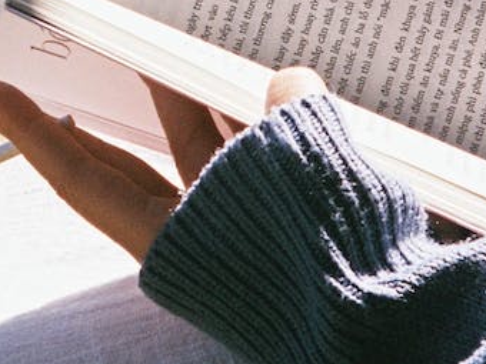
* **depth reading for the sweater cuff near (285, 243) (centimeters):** 82.1
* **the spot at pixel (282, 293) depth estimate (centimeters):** 82.8
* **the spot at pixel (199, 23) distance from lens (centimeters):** 85.3
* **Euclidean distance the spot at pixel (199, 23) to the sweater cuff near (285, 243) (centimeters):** 8.2
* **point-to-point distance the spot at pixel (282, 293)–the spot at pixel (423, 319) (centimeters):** 4.8
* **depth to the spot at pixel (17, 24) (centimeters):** 85.9
